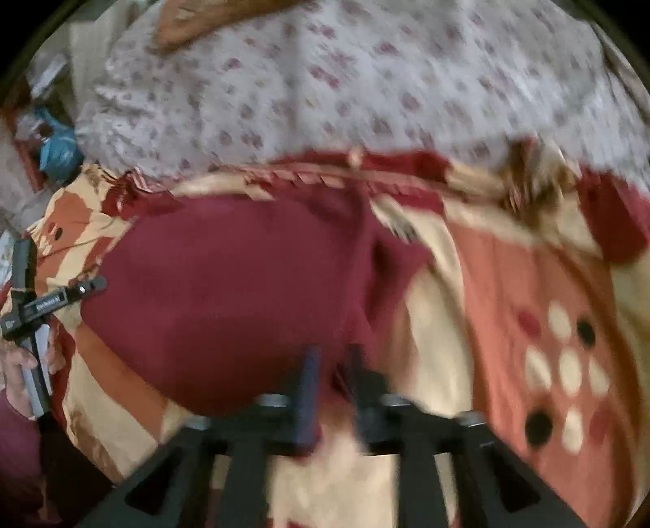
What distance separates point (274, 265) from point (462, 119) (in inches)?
12.70

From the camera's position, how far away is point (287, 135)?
1.079 ft

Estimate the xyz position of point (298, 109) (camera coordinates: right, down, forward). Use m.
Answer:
(-0.042, -0.266, 0.303)

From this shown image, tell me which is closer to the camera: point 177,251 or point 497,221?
point 177,251

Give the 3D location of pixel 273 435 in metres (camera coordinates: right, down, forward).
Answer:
(-0.016, 0.044, 0.064)

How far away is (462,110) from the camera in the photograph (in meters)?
0.249

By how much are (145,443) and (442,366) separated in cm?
27.2

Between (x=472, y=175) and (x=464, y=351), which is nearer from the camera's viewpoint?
(x=464, y=351)

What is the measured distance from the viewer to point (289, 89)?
0.289 meters

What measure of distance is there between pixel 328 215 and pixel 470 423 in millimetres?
213

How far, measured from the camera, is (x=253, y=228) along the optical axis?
0.806 feet

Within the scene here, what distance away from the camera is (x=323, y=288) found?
0.592 feet

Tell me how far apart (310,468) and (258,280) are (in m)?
0.152

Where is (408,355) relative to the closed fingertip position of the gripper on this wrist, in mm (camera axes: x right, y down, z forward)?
(62, 16, 54)

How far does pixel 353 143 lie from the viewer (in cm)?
31.3

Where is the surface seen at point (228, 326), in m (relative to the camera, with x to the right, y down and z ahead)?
(-0.074, 0.029, 0.177)

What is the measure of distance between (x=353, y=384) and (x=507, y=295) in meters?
0.203

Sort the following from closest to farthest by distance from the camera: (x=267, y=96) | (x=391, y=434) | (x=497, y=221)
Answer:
(x=391, y=434)
(x=497, y=221)
(x=267, y=96)

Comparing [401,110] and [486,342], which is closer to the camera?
[486,342]

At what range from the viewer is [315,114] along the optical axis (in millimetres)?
303

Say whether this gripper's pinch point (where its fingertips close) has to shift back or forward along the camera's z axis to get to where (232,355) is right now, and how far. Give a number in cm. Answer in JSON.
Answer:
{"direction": "forward", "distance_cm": 3.5}

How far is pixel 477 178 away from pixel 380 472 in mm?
358

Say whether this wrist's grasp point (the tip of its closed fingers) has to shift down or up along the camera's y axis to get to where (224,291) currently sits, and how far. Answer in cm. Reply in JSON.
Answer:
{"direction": "up", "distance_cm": 3.3}

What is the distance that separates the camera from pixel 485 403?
143mm

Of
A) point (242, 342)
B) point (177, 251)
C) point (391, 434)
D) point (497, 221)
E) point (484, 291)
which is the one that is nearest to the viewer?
point (391, 434)

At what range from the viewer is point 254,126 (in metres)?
0.329

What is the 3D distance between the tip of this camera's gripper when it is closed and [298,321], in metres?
0.045
